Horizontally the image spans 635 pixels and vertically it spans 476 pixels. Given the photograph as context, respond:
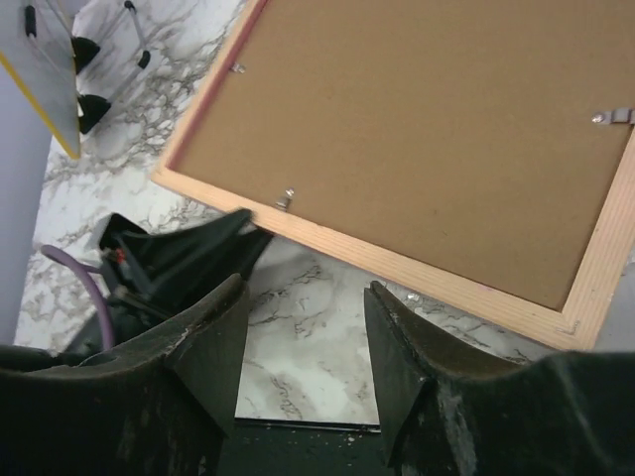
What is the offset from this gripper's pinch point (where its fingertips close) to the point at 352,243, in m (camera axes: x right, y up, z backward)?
(0.026, 0.018, -0.091)

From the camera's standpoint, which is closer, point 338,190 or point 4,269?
point 338,190

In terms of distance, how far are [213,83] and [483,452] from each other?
37.2 cm

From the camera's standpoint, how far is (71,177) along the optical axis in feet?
1.945

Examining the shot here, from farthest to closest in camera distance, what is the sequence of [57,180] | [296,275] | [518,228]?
[57,180] → [296,275] → [518,228]

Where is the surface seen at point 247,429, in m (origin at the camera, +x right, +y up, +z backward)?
(-0.060, -0.156, -0.319)

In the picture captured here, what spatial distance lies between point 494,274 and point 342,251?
0.088 metres

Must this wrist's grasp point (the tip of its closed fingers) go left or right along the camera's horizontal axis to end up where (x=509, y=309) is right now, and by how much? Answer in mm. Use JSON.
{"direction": "right", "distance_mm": 97}

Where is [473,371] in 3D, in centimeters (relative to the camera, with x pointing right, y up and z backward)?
(2.6, -2.2, -6.6)

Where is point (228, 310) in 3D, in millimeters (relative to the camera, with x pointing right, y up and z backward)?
(-28, -21, -117)

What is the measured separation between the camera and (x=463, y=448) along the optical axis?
5.4 centimetres

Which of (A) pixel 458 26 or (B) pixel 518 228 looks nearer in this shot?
(B) pixel 518 228

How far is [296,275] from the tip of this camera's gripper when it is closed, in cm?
17.9

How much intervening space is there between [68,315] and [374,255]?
464 millimetres

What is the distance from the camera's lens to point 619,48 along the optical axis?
0.715 ft

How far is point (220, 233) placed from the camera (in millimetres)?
261

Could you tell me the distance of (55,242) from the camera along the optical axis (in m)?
0.573

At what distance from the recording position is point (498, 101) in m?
0.229

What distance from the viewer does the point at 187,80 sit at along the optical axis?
485 mm

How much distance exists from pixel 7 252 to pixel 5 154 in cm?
16.8

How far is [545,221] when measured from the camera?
0.645 feet

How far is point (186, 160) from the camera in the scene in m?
0.337

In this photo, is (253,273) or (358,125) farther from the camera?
(253,273)

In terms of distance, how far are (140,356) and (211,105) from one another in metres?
0.319

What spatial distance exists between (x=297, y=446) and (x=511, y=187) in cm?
23.6

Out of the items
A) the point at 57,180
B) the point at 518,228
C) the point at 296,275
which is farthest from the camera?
the point at 57,180

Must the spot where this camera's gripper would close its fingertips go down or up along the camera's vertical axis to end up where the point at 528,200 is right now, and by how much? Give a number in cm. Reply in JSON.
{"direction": "up", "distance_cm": 4.1}
